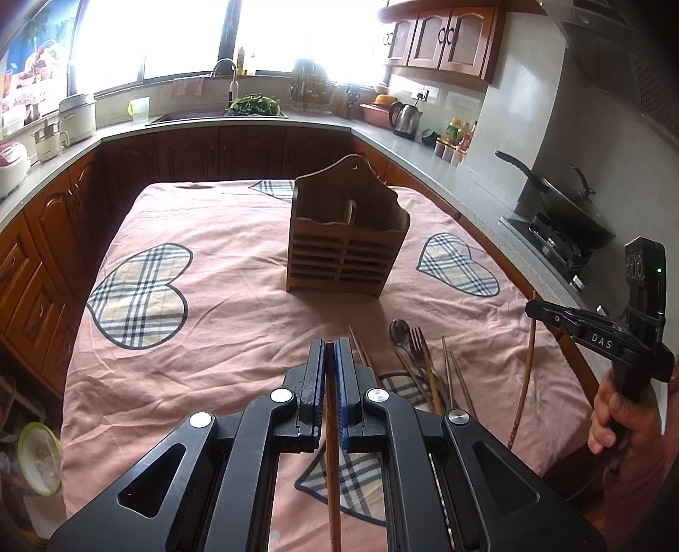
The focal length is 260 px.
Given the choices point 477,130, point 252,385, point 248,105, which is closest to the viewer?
point 252,385

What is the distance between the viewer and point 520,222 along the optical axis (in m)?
0.66

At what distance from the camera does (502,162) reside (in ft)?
2.55

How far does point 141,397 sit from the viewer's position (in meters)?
0.21

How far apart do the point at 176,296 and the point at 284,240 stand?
0.21 m

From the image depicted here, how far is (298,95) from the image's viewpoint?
1.38m

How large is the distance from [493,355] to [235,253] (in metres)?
0.44

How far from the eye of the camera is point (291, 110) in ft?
4.89

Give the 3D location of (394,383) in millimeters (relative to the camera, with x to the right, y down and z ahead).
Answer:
(79, 123, 283)

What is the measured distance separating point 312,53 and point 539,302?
7.153 feet

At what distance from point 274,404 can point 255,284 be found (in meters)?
0.31

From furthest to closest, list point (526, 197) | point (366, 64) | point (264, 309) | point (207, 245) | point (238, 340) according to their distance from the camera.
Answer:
1. point (366, 64)
2. point (526, 197)
3. point (207, 245)
4. point (264, 309)
5. point (238, 340)

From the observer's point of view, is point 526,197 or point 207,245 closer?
point 207,245

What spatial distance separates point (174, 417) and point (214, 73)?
189.4 centimetres

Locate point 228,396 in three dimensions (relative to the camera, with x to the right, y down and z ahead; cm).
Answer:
(-10.0, 12.0, 23.4)

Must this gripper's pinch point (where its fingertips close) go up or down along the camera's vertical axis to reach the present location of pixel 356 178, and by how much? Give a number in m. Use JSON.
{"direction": "up", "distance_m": 0.168}

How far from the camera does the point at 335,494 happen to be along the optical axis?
11.3cm

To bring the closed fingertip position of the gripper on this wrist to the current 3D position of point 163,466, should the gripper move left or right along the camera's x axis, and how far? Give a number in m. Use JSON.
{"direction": "left", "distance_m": 0.040}

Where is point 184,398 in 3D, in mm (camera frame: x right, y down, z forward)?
(-145, 123, 220)

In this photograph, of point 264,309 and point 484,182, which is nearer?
point 264,309

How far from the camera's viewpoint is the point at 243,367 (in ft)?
0.87

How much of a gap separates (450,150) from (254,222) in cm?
108.9

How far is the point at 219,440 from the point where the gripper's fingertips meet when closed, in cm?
7.9

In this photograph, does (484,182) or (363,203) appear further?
(484,182)

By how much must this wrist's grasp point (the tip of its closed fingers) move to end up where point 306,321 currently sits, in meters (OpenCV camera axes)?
(-0.026, 0.020, 0.204)

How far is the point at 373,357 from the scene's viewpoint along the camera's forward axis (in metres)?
0.31

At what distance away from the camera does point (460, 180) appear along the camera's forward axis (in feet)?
2.86
